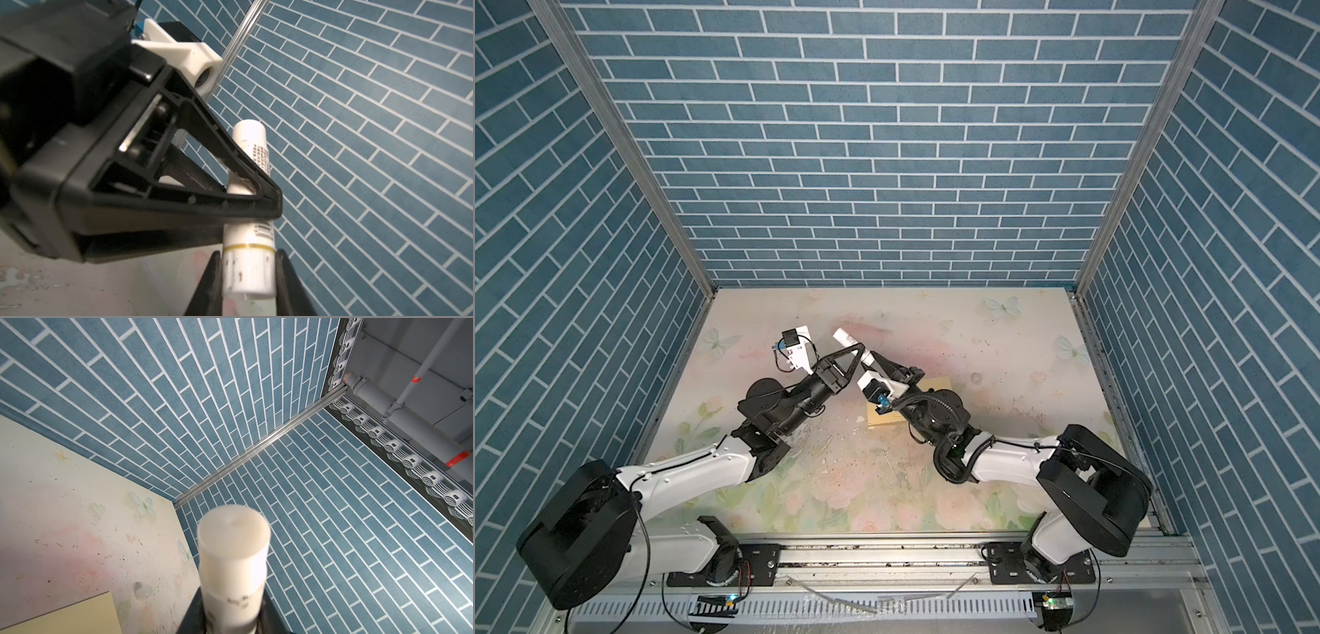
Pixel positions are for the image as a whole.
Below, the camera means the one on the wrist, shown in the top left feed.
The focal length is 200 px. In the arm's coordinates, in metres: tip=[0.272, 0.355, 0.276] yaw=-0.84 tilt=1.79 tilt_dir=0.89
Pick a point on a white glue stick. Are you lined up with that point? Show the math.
White glue stick: pixel (249, 256)
Spot straight below the gripper: (244, 261)
Offset right in the picture ≈ -0.004 m
Offset up in the picture ≈ -0.009 m (measured parallel to the ground, though from here the point appears above the landing spot)
Picture right, in the arm's axes = (cos(yaw), sin(yaw)) = (cos(-0.84), sin(-0.84)) = (0.667, -0.745)
Picture up, in the arm's axes = (-sin(yaw), cos(yaw)) = (0.745, 0.667)
Move = offset right · picture right + offset up · picture up = -0.004 · (0.667, -0.745) + (-0.009) · (0.745, 0.667) = (-0.009, -0.003) m
Target = tip + move = (0.272, 0.355) + (-0.009, -0.003) = (0.263, 0.352) m
Distance to move = √((-0.009)² + (-0.003)²) = 0.009 m
Lined up (within 0.02 m)? 0.009 < 0.02, so yes
